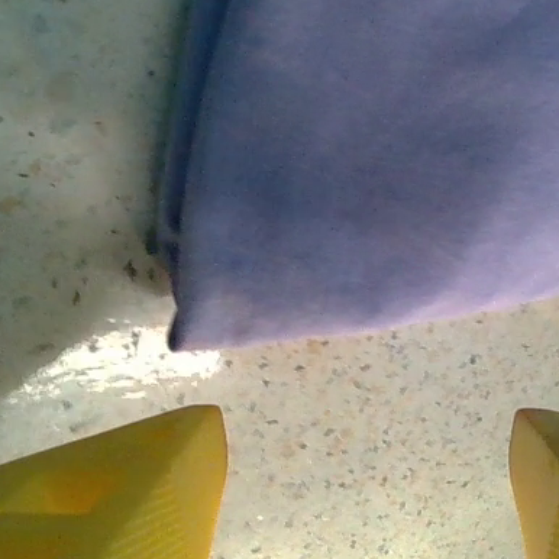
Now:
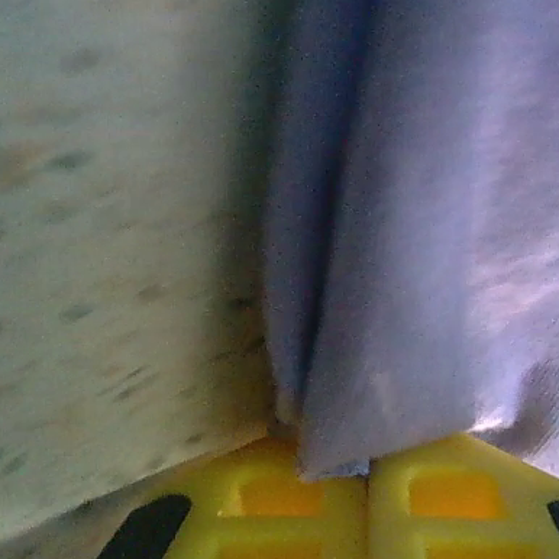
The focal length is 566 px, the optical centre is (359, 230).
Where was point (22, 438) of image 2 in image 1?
out of view
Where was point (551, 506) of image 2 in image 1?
on the gripper
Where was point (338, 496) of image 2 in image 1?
on the gripper
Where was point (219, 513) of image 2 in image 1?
on the gripper
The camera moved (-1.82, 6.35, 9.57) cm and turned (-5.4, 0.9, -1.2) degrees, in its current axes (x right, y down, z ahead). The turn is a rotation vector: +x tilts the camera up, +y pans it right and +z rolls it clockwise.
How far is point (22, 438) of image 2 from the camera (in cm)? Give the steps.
In image 1: out of view, so can't triangulate
Depth: about 5.4 cm
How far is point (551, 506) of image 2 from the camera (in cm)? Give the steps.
In image 1: it moves with the camera, so can't triangulate
Depth: about 6.1 cm
